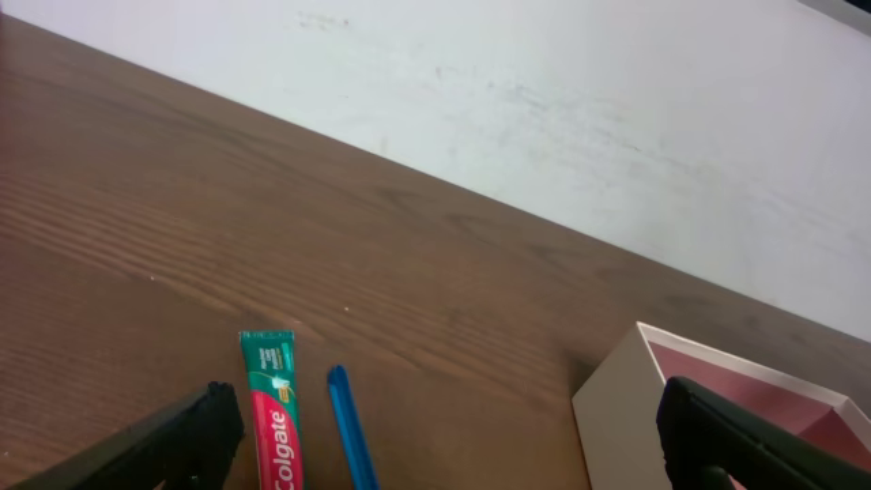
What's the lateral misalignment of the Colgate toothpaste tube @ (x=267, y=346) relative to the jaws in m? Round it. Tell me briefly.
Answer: That's 0.11 meters left.
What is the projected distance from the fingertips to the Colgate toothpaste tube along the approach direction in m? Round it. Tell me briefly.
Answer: Estimated 0.15 meters.
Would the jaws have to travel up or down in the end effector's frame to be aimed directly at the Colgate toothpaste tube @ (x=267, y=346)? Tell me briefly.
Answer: Move the gripper down.
